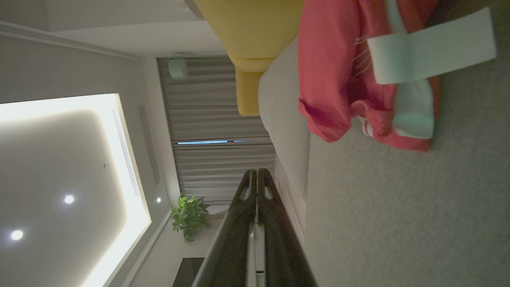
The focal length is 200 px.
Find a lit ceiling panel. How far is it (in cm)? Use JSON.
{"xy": [59, 167], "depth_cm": 191.9}
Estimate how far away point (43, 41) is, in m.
1.574
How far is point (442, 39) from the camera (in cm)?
9.1
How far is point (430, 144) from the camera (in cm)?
12.4
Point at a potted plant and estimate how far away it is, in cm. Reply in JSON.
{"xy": [189, 215], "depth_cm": 337.5}
